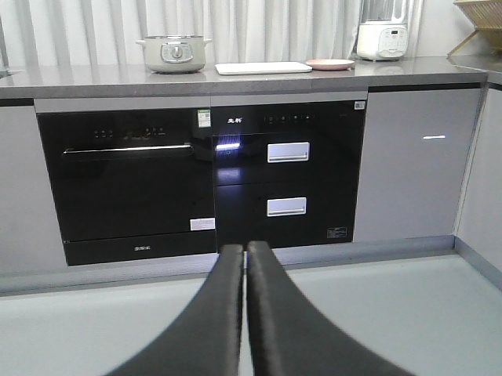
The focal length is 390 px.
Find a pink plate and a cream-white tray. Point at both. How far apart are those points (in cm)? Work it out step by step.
Pink plate: at (331, 64), depth: about 155.4 cm
Cream-white tray: at (263, 67), depth: about 164.9 cm
Offset in the image plane: about 26.4 cm
Depth offset = 164.9 - 155.4 = 9.5 cm
Total distance = sqrt(offset in the image plane^2 + depth offset^2) = sqrt(26.4^2 + 9.5^2) = 28.1 cm
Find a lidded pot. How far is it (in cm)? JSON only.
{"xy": [175, 52], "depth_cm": 147.6}
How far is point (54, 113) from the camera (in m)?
1.323
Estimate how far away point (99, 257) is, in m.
1.554
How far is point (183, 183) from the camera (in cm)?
148.3
